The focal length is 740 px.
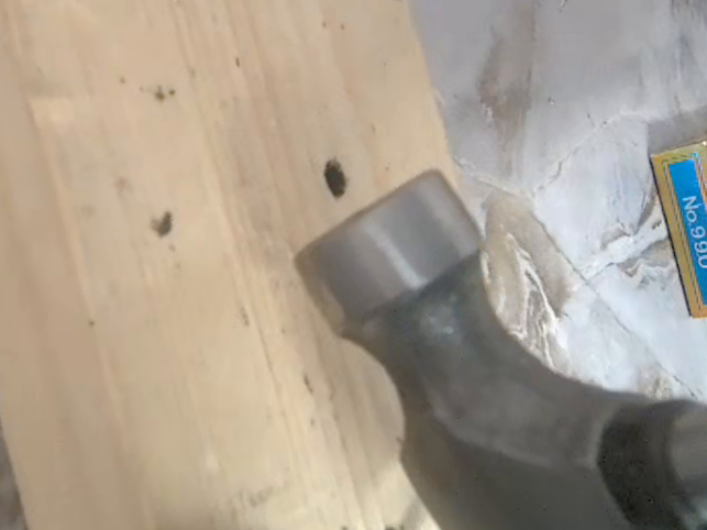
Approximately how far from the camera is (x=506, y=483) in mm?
78

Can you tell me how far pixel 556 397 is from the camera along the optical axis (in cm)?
8.0

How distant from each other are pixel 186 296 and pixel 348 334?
0.02m

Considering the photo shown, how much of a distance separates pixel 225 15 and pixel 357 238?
0.139 ft

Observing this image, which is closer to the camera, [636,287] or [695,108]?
[636,287]

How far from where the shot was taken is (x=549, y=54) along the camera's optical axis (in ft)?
0.84

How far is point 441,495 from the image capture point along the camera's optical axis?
0.08 metres

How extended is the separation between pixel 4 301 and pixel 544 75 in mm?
198

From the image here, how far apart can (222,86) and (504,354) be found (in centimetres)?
5.0

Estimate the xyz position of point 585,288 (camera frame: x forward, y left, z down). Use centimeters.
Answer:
(25.0, -7.0, 0.6)

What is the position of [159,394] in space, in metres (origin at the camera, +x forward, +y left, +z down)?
(0.088, 0.024, 0.015)

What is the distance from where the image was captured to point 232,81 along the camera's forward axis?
4.03 inches

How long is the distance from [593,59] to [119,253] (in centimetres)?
23.1

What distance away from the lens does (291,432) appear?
102 millimetres

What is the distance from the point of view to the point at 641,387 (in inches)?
10.55

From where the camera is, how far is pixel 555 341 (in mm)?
234

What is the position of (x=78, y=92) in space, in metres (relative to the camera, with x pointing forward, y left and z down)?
(0.085, 0.034, -0.019)

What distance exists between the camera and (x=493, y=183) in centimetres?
22.1
